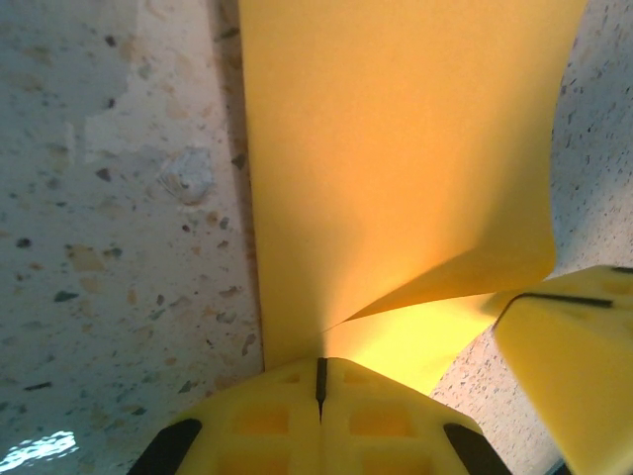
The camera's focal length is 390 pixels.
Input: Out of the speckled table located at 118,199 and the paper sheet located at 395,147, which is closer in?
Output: speckled table
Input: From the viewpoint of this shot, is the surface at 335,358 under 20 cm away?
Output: yes
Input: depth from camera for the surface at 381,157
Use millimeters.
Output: 79
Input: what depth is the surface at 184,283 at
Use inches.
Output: 2.5
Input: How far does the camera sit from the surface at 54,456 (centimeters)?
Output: 6.3
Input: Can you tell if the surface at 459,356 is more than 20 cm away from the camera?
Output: no
